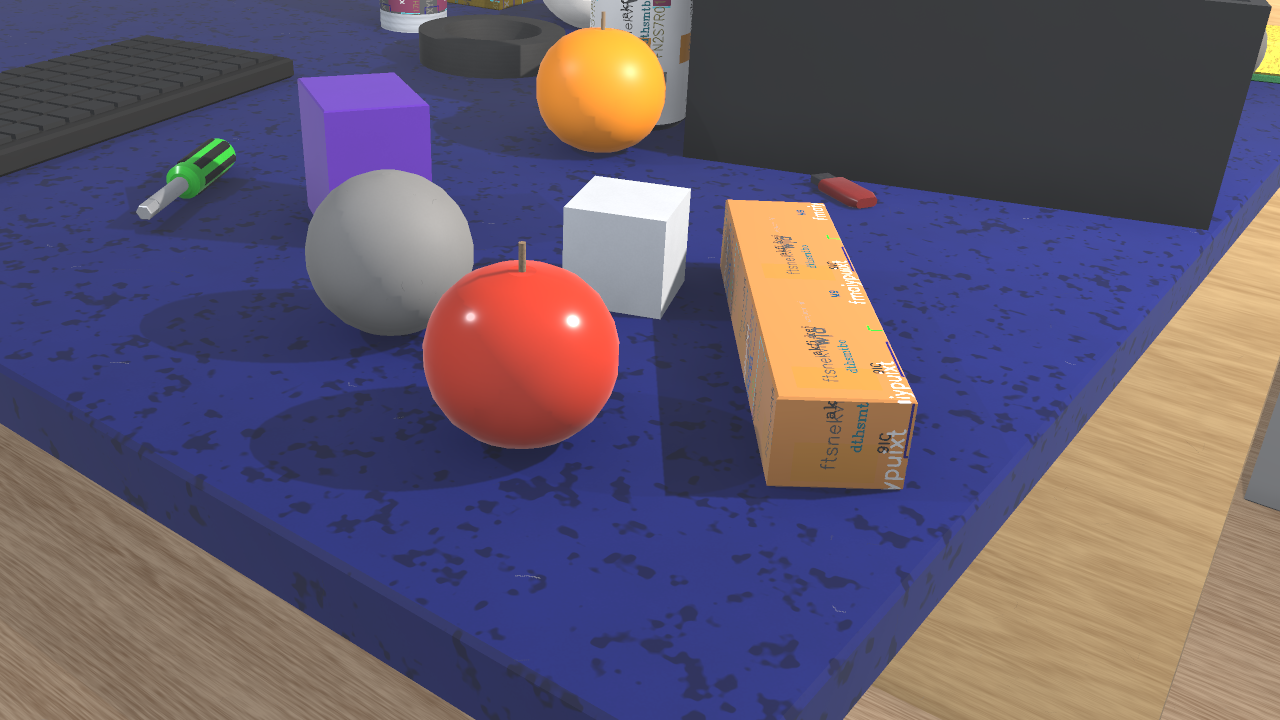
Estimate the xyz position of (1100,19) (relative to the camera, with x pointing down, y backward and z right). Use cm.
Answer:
(-17.9, -62.1, 24.2)

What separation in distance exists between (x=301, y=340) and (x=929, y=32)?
38.2cm

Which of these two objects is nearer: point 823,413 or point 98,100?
point 823,413

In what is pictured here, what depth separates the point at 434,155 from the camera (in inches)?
27.62

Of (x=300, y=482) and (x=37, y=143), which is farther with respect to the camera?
(x=37, y=143)

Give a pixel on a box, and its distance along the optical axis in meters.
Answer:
(812, 352), 0.413 meters

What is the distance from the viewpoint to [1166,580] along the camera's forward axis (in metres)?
1.325

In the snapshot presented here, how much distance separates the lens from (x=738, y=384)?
0.464 m

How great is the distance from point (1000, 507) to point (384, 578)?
0.219 metres

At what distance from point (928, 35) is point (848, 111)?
0.061 m

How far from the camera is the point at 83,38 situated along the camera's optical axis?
919mm

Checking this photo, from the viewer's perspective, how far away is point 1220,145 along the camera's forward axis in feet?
2.065

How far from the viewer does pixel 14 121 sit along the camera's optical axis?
66.7cm

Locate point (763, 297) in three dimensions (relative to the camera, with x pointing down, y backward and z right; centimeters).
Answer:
(-2.4, -45.4, 4.7)

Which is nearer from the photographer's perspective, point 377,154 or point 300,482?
point 300,482

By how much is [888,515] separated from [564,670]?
129 mm

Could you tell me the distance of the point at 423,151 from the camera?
1.842ft

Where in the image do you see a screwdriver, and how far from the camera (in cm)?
(191, 175), 60.7 cm

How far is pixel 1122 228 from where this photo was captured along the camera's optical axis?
0.646 meters
